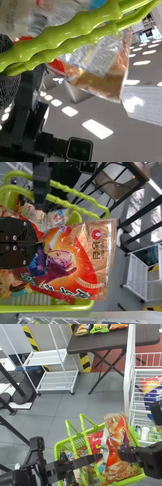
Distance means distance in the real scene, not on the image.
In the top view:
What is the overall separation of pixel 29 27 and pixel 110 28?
0.107 meters

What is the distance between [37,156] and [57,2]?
0.207 m

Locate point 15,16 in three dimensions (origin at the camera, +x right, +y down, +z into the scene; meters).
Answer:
(-0.068, -0.067, 0.209)

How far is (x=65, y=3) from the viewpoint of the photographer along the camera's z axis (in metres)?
0.224

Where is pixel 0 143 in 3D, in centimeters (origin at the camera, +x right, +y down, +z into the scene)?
(-11.3, 8.8, 29.2)

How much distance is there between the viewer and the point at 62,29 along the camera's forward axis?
0.123 metres

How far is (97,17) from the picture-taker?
11.5 cm

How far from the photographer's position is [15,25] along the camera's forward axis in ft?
0.683

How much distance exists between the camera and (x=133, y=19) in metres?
0.134

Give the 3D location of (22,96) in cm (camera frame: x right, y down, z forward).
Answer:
(-8.0, 2.1, 28.5)

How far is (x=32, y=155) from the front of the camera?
28.9 centimetres

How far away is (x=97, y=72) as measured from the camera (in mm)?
234

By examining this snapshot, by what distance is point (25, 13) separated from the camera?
0.688 ft

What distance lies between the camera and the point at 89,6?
232mm
